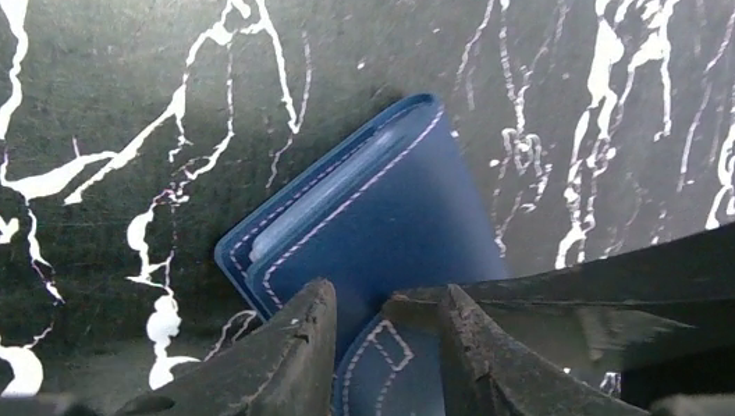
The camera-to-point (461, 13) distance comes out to 184 millimeters.
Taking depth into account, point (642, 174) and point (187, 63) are 215 millimeters apart.
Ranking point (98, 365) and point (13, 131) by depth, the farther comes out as point (98, 365).
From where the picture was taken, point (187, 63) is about 142 millimeters away.
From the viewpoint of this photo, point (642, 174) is 273 millimeters away.
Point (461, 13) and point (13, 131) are 125 millimeters apart.
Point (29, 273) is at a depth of 136 millimeters.
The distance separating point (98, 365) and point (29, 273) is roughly 30 millimeters.
